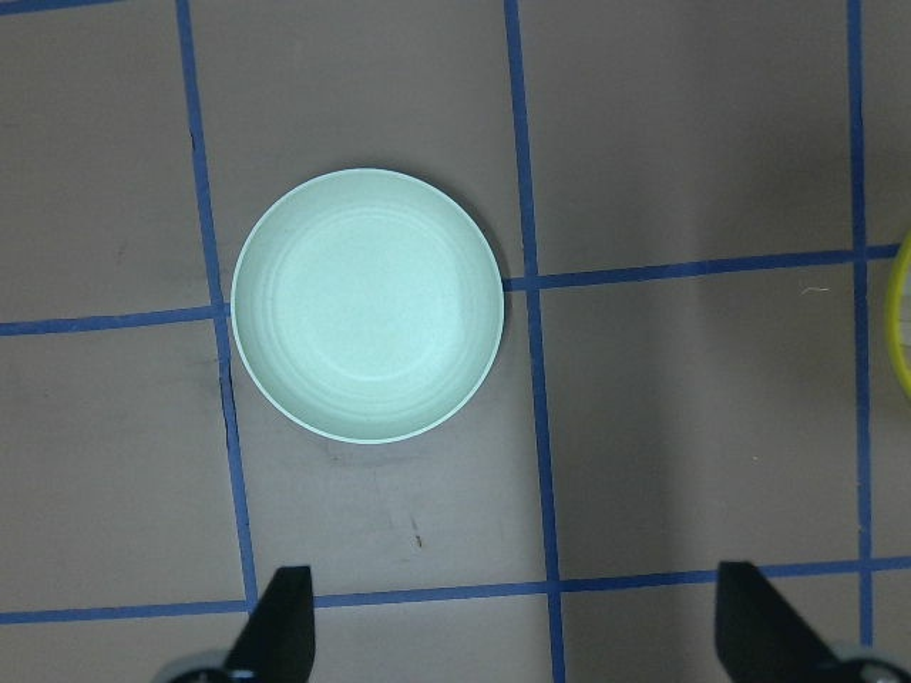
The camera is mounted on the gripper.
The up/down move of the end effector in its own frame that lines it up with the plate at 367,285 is 2.6 in up.
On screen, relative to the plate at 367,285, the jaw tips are lower.
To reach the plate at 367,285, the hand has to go left.
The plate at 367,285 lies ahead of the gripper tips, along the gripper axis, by 13.7 in.
